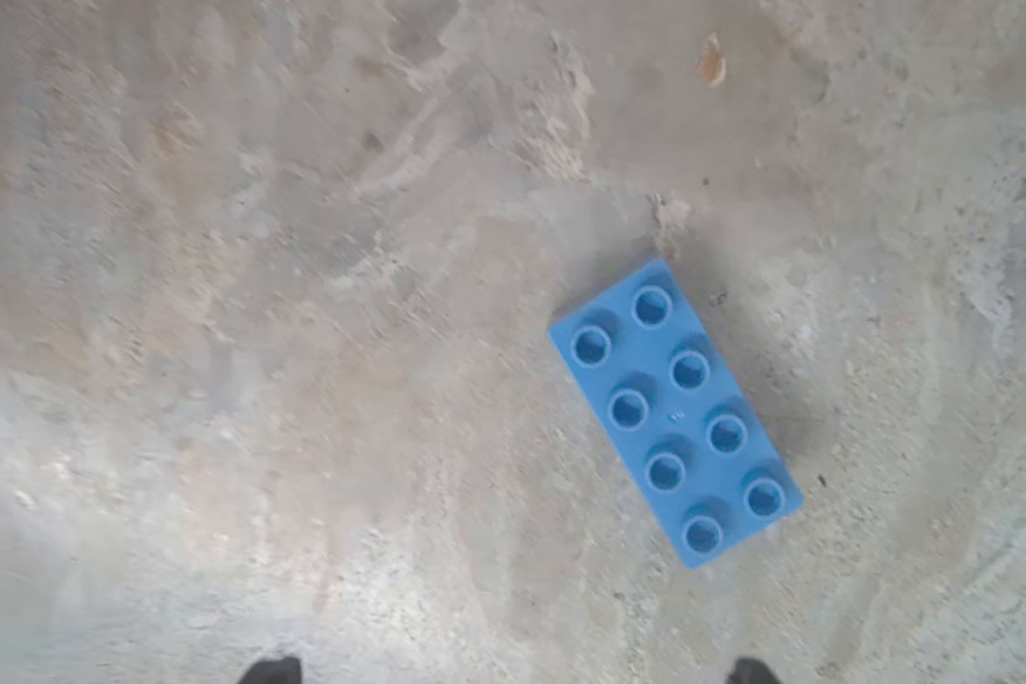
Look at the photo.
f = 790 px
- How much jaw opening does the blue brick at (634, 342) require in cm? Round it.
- The width of the blue brick at (634, 342) is 3 cm.
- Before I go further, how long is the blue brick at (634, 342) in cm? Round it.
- In real life, the blue brick at (634, 342) is about 6 cm long.
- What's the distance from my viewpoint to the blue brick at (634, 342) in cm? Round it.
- The z-distance from the camera to the blue brick at (634, 342) is 19 cm.
